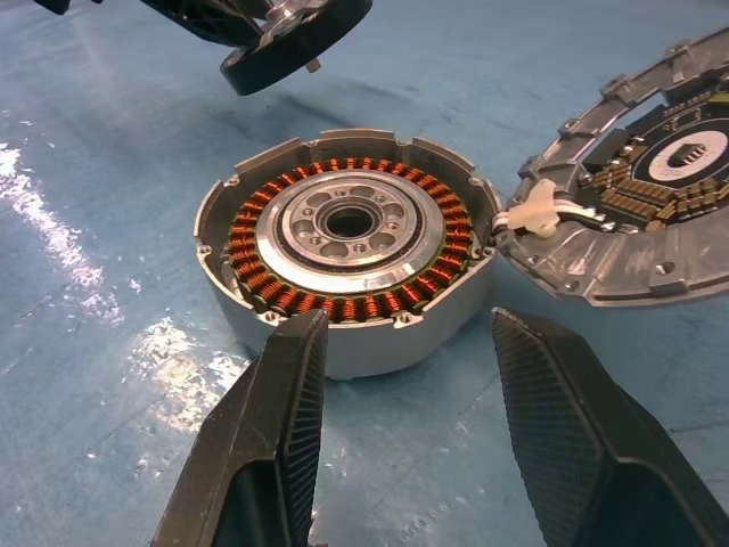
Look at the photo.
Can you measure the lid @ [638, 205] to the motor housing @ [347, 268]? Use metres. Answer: 0.078m
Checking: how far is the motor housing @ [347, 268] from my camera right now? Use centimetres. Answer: 13.6cm
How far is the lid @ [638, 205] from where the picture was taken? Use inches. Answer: 4.3in
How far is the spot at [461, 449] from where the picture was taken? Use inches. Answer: 4.9in
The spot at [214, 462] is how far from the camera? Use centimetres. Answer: 6.1cm
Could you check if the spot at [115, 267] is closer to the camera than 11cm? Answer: no
